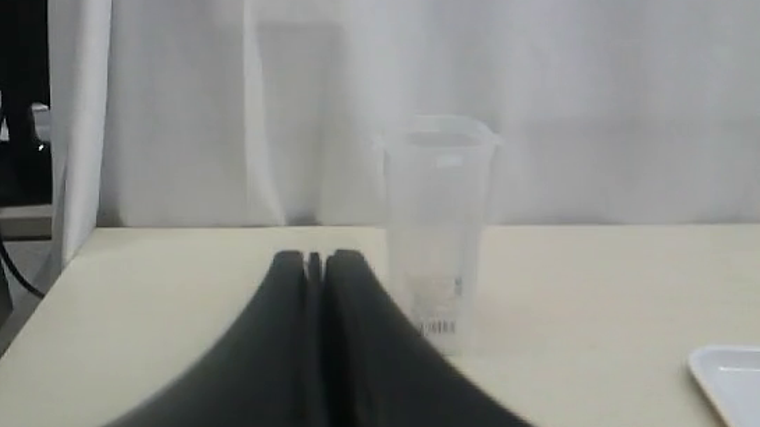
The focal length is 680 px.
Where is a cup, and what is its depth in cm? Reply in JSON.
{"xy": [437, 158], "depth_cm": 45.6}
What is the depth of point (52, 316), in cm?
57.2
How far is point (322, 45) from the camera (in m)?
0.648
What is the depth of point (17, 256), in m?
0.797
